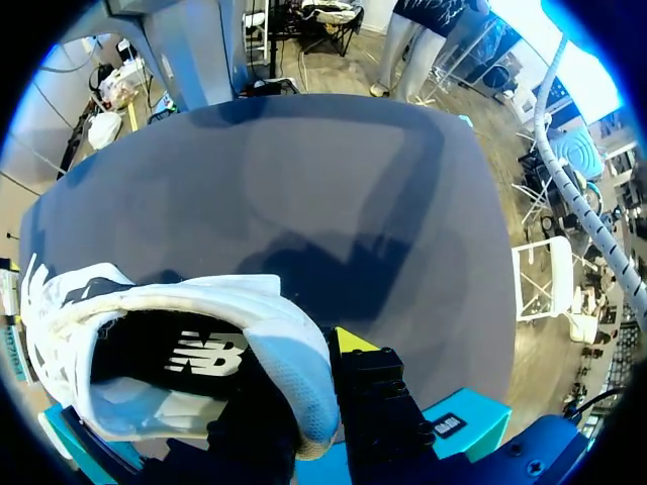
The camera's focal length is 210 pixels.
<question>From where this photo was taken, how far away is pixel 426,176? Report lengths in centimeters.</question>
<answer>35.6 centimeters</answer>
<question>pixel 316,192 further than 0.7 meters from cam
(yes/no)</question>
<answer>no</answer>
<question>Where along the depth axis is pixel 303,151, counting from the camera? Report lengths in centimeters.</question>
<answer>31.8 centimeters</answer>
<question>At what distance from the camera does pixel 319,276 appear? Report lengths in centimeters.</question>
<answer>29.4 centimeters</answer>
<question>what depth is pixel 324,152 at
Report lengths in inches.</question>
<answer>12.7 inches</answer>
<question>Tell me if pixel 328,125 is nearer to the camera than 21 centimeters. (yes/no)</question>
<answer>no</answer>
